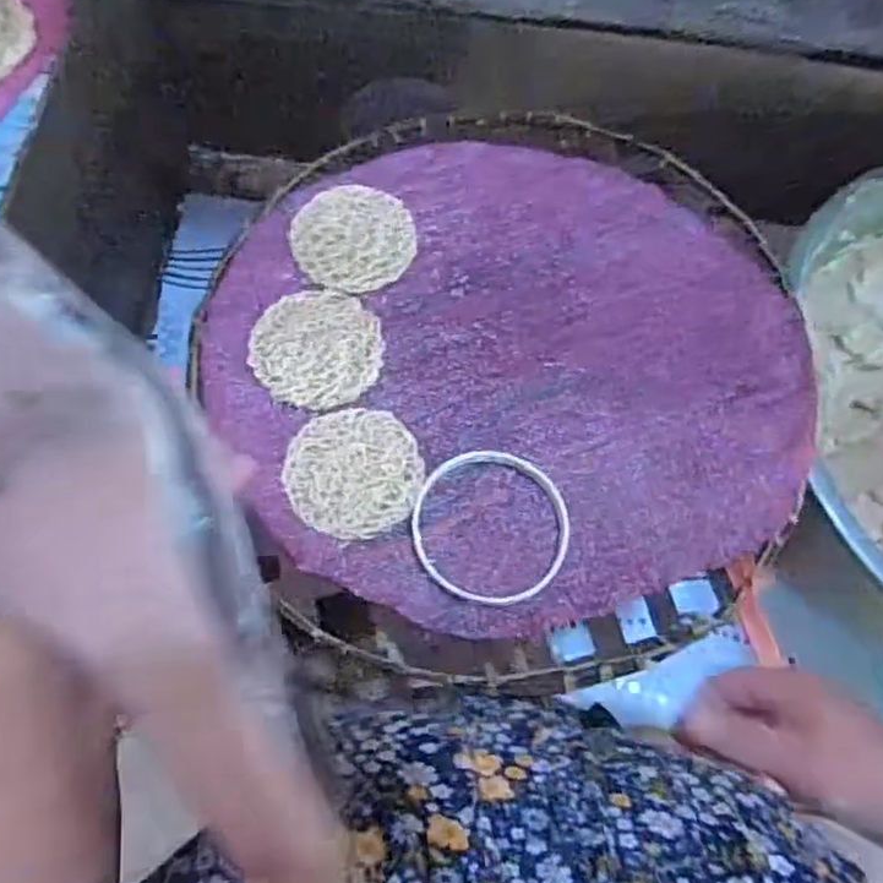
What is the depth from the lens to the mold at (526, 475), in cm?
44.4
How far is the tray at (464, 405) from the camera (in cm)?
48.6
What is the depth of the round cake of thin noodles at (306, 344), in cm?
48.1
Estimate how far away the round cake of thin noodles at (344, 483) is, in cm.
45.3
